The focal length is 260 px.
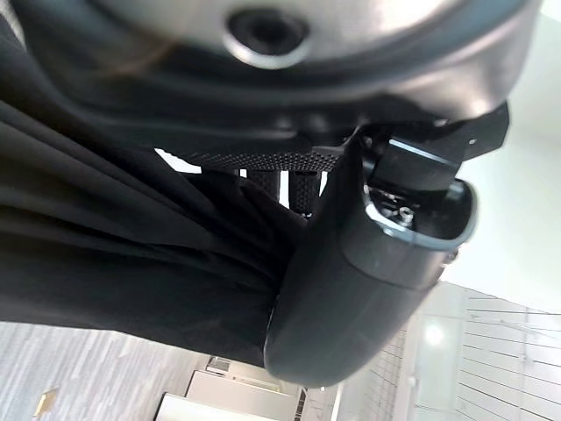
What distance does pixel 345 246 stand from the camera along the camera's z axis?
0.066m

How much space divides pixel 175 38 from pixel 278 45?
0.017 m

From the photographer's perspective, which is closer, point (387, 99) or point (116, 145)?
point (387, 99)

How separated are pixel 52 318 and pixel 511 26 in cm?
14.8

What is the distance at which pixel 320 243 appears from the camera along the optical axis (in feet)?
0.242

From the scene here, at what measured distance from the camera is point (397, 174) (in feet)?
0.203

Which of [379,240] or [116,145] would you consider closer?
[379,240]

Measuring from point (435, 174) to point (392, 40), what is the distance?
1.23 inches

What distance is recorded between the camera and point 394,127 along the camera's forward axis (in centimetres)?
5.7

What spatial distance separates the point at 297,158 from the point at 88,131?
69mm

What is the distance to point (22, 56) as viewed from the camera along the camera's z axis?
8.1 cm

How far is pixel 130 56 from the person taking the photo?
47 millimetres

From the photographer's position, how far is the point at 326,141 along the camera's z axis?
2.49 inches

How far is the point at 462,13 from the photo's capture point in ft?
0.116

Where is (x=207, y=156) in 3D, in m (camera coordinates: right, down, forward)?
(-0.025, -0.019, 0.078)

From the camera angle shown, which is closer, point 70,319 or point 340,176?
point 340,176

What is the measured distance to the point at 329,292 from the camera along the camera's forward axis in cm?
7.5

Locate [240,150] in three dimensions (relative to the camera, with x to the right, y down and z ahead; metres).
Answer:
(-0.013, -0.017, 0.064)

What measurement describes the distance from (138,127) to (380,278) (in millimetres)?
66

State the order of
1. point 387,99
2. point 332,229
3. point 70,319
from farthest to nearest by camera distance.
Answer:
point 70,319
point 332,229
point 387,99

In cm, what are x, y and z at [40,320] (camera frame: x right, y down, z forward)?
(-9.6, 3.8, 10.0)

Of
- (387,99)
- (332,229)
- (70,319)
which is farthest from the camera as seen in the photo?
(70,319)
